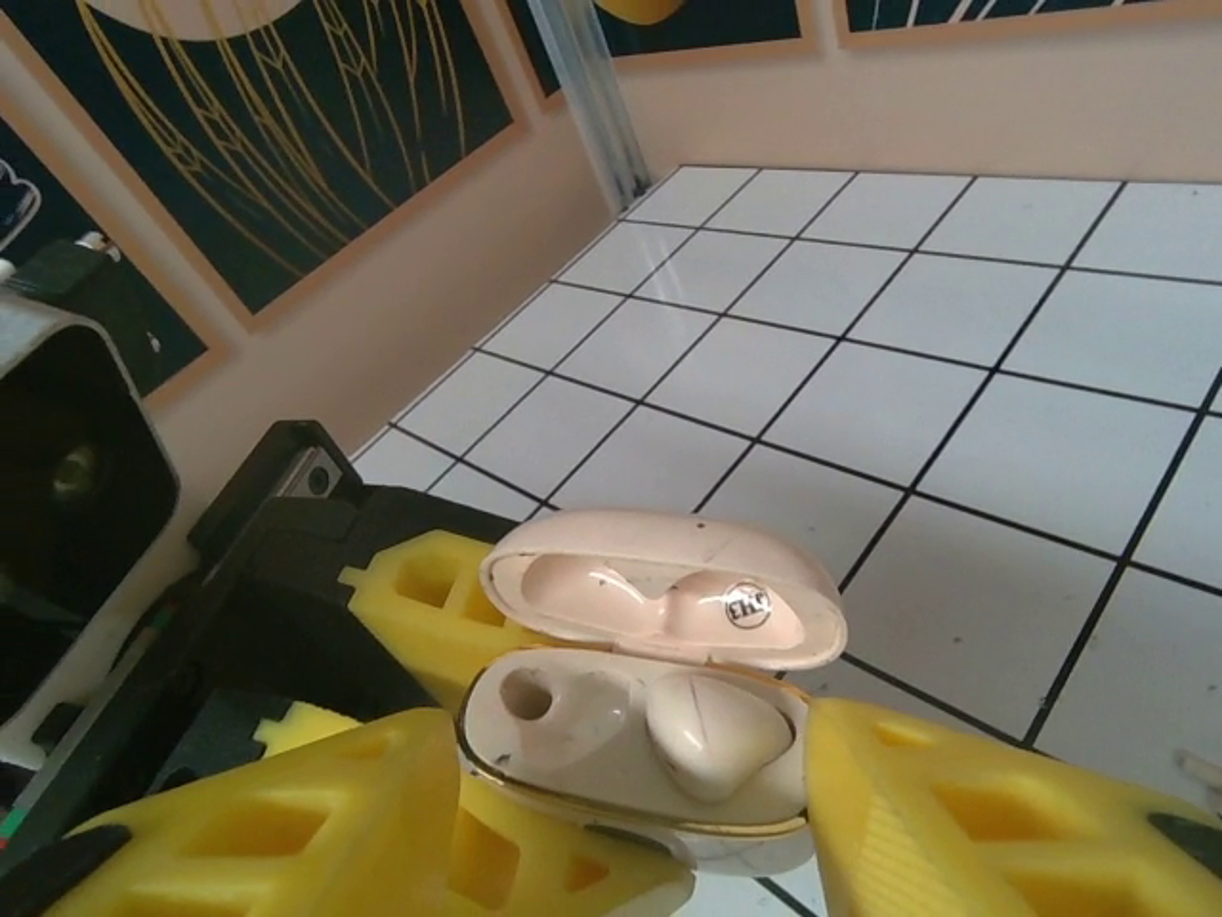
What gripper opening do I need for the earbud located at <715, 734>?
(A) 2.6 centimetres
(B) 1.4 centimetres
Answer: (B) 1.4 centimetres
